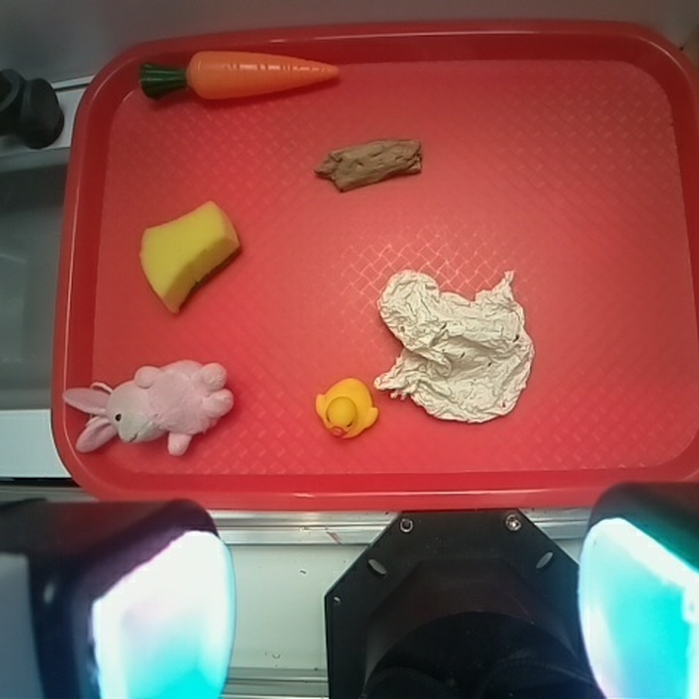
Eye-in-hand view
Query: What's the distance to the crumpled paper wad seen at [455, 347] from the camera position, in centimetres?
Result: Roughly 26.5 cm.
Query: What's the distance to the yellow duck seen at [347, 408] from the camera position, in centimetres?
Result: Roughly 27.0 cm.
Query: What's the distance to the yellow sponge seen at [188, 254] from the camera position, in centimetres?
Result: Roughly 27.0 cm.
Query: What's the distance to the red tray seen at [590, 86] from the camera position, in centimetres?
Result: Roughly 30.1 cm.
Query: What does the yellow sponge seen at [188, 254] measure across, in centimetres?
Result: Something like 3.9 cm.
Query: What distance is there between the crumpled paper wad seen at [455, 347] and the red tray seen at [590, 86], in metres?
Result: About 0.198 m, straight-line.
